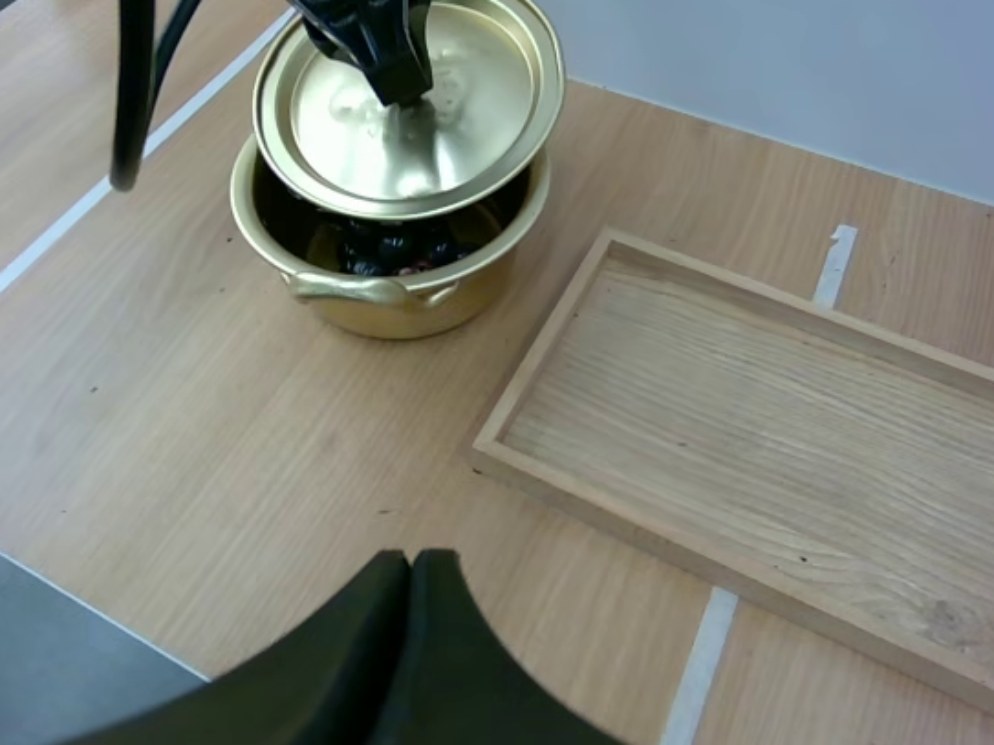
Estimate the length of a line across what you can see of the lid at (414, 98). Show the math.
Physical size ≈ 15.7 cm
Endpoints: (266, 157), (557, 42)
Size in pixels = √((557 − 266)² + (157 − 42)²) = 313 px
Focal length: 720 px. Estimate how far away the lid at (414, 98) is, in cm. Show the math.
Distance = focal length × physical size ÷ size in pixels = 720 × 15.7 ÷ 313 = 36.1 cm
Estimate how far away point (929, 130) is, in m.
0.431
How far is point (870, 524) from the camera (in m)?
0.332
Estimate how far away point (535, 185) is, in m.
0.357
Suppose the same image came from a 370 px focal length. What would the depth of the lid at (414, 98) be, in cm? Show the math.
Distance = focal length × physical size ÷ size in pixels = 370 × 15.7 ÷ 313 = 18.6 cm
